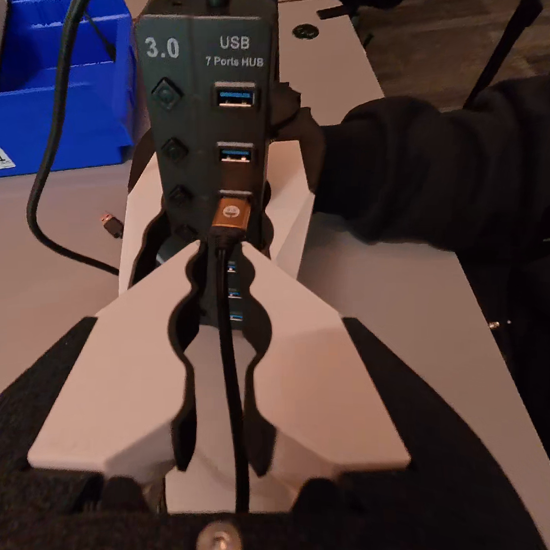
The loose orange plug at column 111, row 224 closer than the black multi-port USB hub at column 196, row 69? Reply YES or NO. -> NO
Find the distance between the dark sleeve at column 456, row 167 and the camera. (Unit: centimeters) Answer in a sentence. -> Measured from the camera, the dark sleeve at column 456, row 167 is 32.3 cm away.
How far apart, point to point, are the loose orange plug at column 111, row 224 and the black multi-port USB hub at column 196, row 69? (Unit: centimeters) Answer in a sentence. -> Taking depth into account, the loose orange plug at column 111, row 224 and the black multi-port USB hub at column 196, row 69 are 26.0 cm apart.
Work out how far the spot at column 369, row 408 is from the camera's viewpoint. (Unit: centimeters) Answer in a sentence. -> From the viewpoint of this photo, the spot at column 369, row 408 is 7.6 cm away.
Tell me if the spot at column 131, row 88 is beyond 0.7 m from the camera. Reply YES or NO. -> NO
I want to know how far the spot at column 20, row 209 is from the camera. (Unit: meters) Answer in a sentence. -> In this image, the depth of the spot at column 20, row 209 is roughly 0.365 m.
